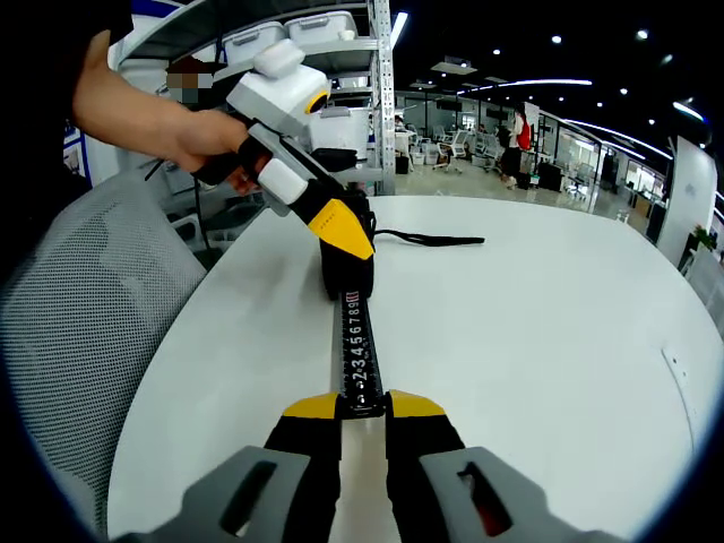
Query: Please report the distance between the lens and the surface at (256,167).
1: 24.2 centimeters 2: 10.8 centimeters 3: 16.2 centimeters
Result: 3
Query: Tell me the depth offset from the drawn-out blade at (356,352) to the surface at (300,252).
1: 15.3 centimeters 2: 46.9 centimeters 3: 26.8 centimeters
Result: 1
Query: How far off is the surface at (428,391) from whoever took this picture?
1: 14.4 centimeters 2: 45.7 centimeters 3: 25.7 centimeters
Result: 1
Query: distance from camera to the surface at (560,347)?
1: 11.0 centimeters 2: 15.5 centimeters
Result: 2
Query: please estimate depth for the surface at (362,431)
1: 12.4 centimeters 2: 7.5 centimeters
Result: 1
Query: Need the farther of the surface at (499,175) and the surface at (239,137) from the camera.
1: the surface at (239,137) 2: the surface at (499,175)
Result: 2
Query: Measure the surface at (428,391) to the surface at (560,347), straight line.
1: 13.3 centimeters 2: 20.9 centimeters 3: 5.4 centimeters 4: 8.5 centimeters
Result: 1
